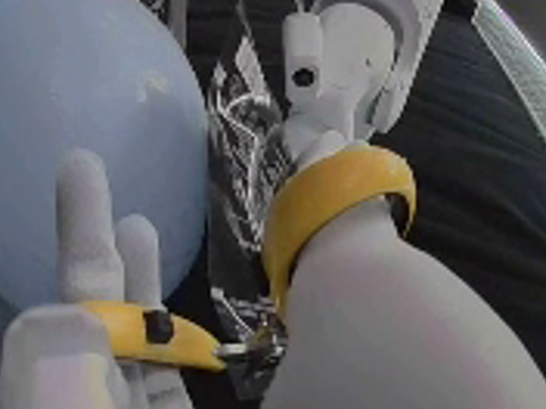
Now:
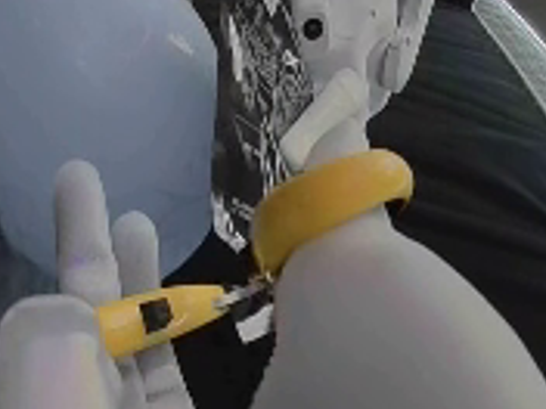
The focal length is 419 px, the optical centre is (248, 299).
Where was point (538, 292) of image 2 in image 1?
[526, 316]
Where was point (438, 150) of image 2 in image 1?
[436, 165]
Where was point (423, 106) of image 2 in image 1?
[421, 118]
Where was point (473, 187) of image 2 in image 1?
[465, 204]
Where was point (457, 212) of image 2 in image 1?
[452, 229]
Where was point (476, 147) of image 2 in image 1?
[470, 163]
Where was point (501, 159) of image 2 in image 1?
[495, 177]
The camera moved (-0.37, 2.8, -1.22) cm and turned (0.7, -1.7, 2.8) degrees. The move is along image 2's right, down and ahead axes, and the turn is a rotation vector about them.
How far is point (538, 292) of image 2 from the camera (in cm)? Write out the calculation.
Match in image 1: (526, 316)
Lens distortion: too large to triangulate
Estimated depth ≈ 105.5 cm
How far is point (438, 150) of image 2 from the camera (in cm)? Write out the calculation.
Match in image 1: (436, 165)
Lens distortion: too large to triangulate
Estimated depth ≈ 136.1 cm
